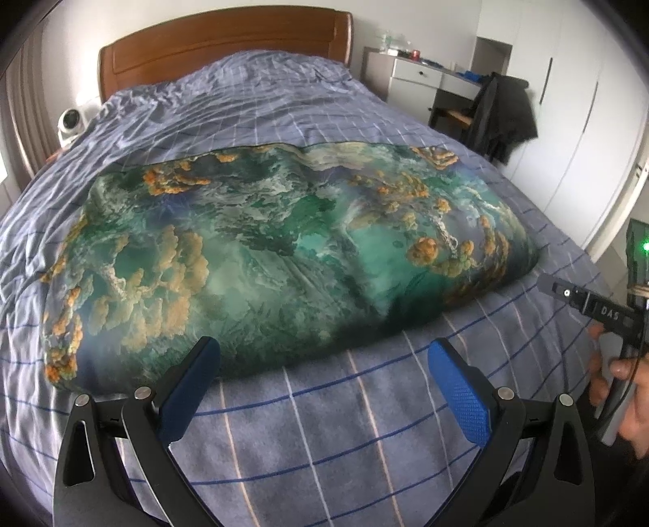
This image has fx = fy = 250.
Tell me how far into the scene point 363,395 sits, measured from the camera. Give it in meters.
~0.151 m
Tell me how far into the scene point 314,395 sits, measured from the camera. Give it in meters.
~0.149 m
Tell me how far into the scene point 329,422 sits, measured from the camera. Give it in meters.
~0.137 m
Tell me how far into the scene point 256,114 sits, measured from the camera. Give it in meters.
~0.489 m
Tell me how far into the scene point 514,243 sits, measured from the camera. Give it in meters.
~0.199 m
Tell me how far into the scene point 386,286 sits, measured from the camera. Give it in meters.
~0.160 m
